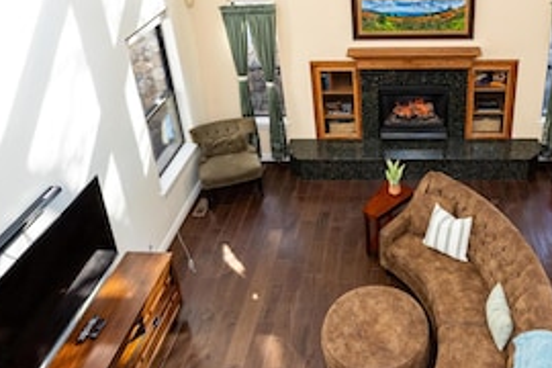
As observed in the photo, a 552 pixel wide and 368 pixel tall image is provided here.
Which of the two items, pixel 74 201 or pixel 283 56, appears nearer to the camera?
pixel 74 201

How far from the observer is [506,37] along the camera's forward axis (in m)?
6.36

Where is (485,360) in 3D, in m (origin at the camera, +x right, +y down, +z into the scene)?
(1.62, 1.34, 4.31)

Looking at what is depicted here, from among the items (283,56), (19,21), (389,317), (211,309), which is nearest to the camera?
(19,21)

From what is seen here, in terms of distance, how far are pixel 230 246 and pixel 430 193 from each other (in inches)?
91.4

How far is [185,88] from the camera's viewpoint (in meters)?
7.10

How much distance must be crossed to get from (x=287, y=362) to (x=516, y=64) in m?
4.32

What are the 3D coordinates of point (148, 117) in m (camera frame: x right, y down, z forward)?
(-1.31, -0.76, 6.42)

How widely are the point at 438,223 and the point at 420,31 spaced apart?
2.59 metres

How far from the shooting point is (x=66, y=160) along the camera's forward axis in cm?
477

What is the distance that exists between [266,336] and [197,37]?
379 centimetres

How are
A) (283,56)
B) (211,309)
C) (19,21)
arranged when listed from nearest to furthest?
(19,21)
(211,309)
(283,56)

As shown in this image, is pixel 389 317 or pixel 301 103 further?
pixel 301 103

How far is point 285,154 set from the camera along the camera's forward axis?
25.6ft

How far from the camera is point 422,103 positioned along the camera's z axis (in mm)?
7112

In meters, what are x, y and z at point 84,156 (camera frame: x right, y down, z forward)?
(-1.49, -0.27, 5.02)

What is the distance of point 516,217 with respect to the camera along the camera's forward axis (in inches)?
246

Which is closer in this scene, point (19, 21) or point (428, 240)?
point (19, 21)

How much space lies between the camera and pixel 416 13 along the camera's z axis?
6.44 meters

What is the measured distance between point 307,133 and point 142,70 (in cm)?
237

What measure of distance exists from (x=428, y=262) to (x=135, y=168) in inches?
117

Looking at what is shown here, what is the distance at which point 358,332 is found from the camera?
4.77m

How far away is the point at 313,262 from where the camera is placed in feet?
20.2
